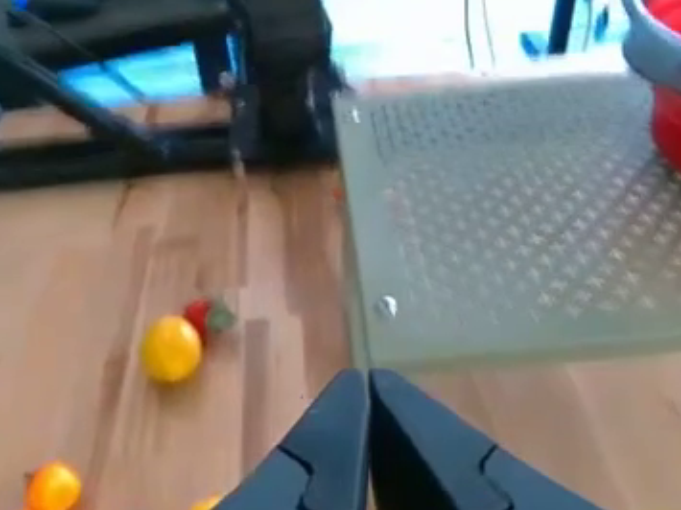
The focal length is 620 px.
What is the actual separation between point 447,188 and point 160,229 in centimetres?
33.0

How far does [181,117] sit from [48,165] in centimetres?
16.3

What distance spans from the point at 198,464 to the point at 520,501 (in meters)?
0.356

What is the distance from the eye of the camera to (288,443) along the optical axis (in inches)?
2.91

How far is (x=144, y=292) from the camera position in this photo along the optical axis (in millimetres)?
508

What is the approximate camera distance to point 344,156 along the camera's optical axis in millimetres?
362

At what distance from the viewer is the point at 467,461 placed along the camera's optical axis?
0.070 meters

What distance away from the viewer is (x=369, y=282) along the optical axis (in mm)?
280

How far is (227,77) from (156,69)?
0.439 ft

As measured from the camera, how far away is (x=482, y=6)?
3172 mm

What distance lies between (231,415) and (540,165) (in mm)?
249

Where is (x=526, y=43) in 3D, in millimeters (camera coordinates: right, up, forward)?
(818, 934, 2810)

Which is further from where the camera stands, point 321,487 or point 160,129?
point 160,129

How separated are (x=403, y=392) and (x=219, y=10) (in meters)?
0.859

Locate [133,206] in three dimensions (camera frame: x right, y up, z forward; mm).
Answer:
(-204, 48, 603)

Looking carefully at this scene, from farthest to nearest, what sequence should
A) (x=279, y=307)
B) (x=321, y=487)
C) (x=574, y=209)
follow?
(x=279, y=307), (x=574, y=209), (x=321, y=487)

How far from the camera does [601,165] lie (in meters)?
0.341

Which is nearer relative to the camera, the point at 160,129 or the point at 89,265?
the point at 89,265

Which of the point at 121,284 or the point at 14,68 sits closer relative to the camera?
the point at 121,284

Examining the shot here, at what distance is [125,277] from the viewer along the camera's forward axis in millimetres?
524

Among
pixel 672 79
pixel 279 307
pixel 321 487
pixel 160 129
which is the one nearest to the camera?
pixel 321 487

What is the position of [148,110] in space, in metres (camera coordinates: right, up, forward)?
(-0.235, 0.177, 0.756)

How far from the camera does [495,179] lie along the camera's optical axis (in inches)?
13.22
